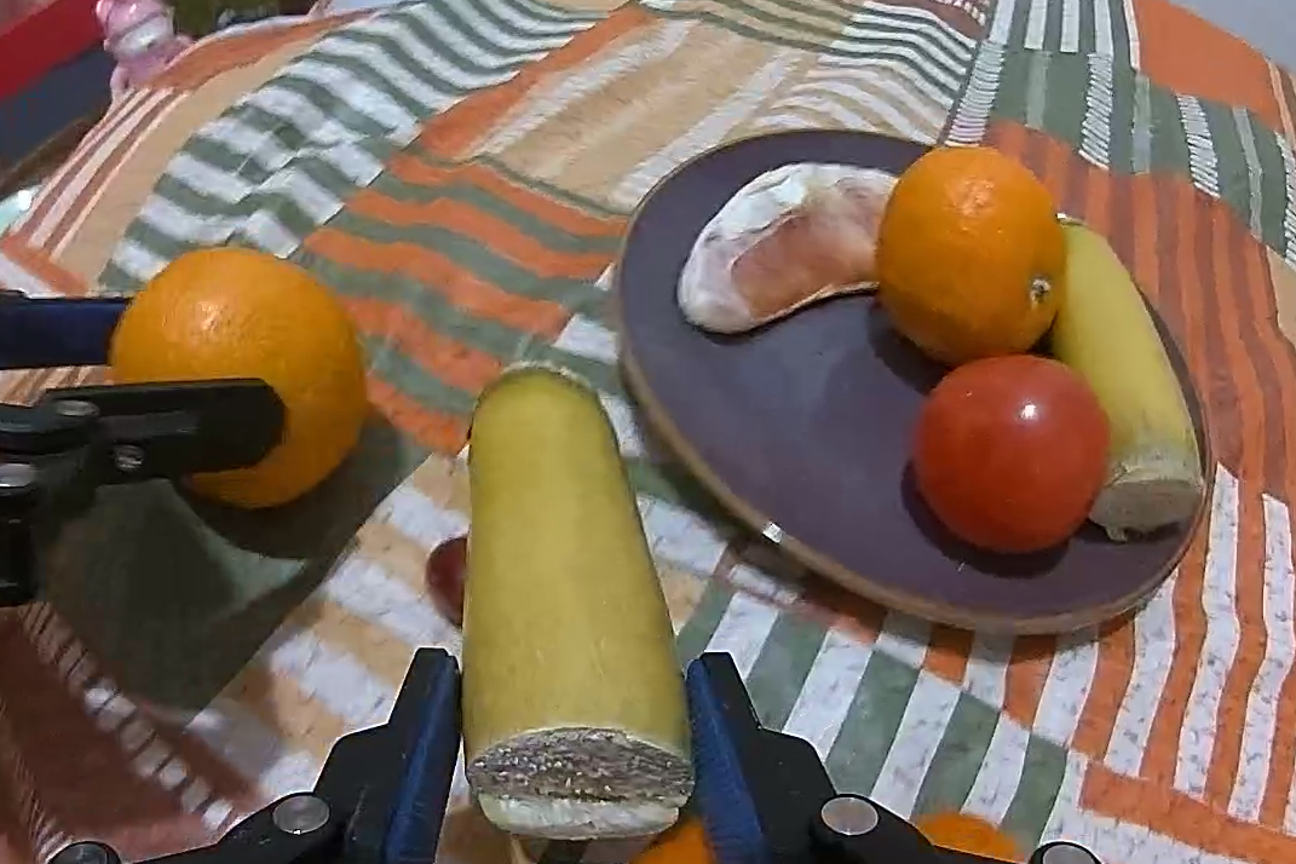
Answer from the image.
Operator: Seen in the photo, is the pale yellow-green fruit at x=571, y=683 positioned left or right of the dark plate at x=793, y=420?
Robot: left
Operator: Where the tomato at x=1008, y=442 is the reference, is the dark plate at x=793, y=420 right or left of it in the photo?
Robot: left
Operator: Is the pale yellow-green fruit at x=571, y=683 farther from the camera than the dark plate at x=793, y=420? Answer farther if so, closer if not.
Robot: closer
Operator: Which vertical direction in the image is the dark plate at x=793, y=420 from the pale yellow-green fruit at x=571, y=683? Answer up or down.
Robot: up
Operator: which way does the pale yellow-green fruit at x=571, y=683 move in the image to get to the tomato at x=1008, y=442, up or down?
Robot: up
